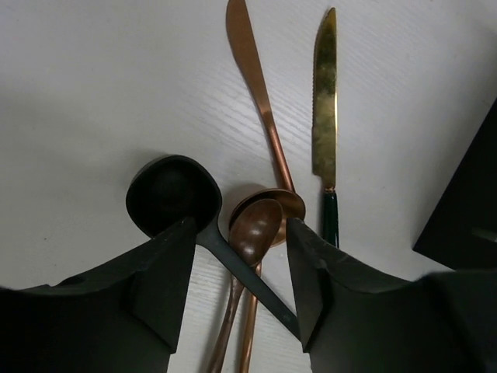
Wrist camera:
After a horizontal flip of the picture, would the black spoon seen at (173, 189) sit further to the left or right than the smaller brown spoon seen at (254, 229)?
right
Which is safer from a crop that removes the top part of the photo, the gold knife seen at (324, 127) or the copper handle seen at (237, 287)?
the copper handle
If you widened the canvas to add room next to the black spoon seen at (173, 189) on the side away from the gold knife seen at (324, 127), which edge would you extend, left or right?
left
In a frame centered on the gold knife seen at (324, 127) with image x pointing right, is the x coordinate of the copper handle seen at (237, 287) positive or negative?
negative
